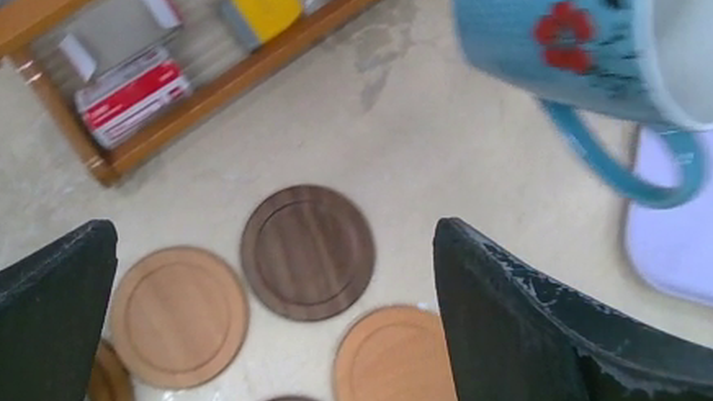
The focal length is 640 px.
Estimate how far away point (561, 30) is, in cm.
21.3
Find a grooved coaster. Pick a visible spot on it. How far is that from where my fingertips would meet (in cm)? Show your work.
Where the fingertips would meet: pixel (273, 232), depth ≈ 14.8 cm
Grooved coaster: pixel (306, 238), depth ≈ 42.9 cm
Forward = object depth - fingertip depth = 42.9 - 14.8 = 28.1 cm
Right of the fingertips ≈ 0.6 cm
Down from the fingertips ≈ 5.1 cm
Straight-line distance = √(forward² + right² + down²) = √(28.1² + 0.6² + 5.1²) = 28.6 cm
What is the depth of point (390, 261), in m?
0.431
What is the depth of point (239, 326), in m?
0.413
